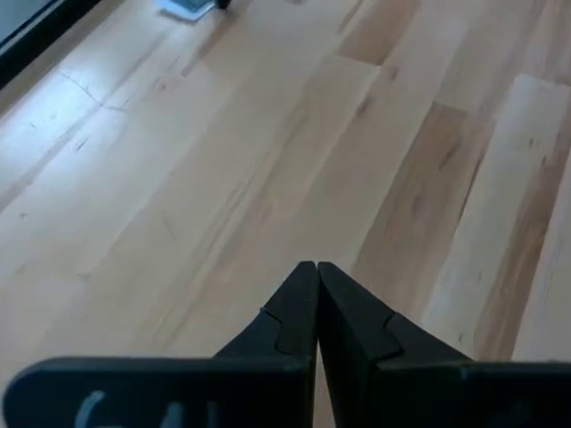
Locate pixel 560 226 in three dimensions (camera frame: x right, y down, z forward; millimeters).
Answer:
(153, 7, 212)

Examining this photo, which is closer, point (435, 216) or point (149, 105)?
point (435, 216)

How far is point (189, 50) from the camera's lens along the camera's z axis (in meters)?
0.315

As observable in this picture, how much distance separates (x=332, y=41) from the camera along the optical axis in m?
0.303

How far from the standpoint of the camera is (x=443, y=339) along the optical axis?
19.1 cm

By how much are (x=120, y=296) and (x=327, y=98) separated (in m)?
0.188

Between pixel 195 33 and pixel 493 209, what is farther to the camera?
pixel 195 33

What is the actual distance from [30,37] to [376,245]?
338 millimetres

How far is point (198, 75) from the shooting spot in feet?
0.985

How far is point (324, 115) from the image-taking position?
0.267m

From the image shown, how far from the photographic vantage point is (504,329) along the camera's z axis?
190 mm

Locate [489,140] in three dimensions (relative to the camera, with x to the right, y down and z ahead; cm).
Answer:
(13.0, -4.7, 24.4)

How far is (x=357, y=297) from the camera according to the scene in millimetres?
83

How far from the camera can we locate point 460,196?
0.227 m

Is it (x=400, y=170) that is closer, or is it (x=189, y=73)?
(x=400, y=170)

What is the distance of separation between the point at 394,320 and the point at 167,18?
0.352 m

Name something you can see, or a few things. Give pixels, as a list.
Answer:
- packet (186,7)

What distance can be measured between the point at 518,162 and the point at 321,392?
0.179 m
